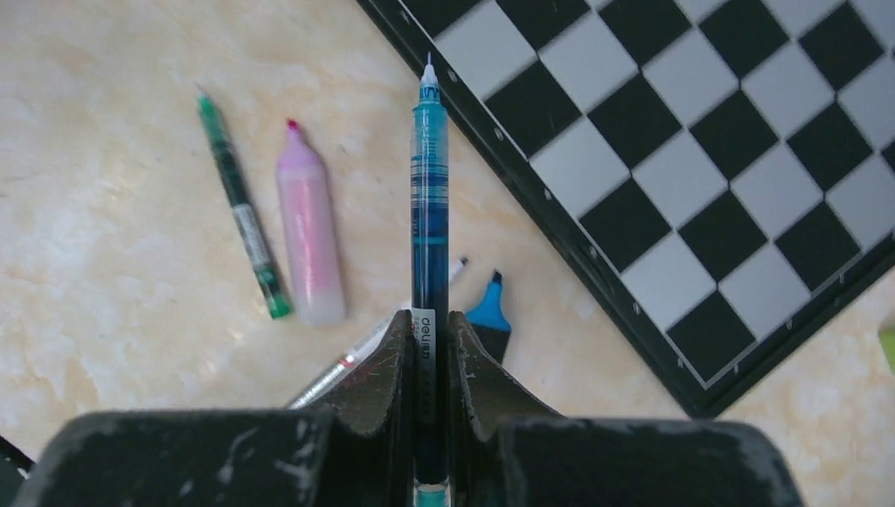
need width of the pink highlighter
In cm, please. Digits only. 2.3
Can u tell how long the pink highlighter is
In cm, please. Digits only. 10.3
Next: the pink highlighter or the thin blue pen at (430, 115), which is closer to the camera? thin blue pen
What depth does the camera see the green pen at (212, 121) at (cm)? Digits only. 22.5
